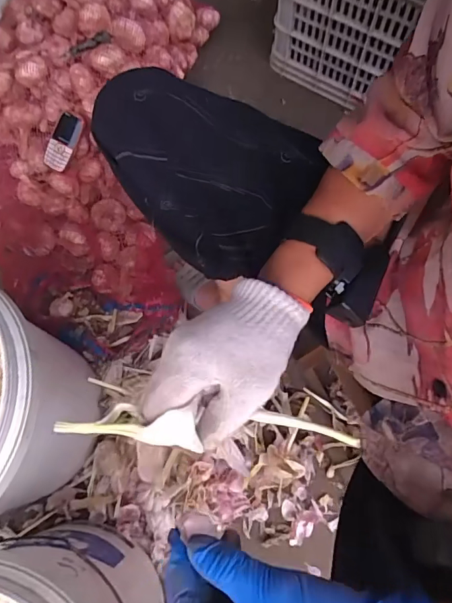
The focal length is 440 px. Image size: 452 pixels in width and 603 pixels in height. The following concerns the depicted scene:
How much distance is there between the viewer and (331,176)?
1.158 feet

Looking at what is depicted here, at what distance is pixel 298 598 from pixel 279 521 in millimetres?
491

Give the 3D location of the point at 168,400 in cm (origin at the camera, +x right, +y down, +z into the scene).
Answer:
(-3.9, 6.7, 30.4)

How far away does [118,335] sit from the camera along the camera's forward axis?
2.605 ft

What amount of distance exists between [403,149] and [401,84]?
0.159 feet

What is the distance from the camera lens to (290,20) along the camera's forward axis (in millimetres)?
825

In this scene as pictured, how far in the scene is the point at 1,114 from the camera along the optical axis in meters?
0.774

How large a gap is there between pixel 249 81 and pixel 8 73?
48.3cm

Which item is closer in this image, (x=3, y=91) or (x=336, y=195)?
(x=336, y=195)

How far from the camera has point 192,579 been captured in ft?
0.958

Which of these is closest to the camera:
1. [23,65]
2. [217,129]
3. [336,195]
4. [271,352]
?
[271,352]

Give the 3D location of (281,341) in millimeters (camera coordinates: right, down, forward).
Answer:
(40, 28, 314)

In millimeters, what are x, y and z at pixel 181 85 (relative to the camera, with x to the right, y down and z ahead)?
(-46, -223, 436)

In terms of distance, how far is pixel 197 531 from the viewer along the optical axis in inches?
12.07

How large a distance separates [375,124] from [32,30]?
2.310 feet

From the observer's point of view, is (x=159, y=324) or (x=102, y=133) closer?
(x=102, y=133)

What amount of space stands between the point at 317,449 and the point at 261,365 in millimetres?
492

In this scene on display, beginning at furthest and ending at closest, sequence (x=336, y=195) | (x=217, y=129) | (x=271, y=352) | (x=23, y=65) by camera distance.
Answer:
(x=23, y=65) > (x=217, y=129) > (x=336, y=195) > (x=271, y=352)

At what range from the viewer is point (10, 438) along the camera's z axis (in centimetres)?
45.4

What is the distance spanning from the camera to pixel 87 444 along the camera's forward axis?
28.31 inches

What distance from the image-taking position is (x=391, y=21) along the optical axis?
0.722 metres

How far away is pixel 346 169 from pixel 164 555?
636 mm
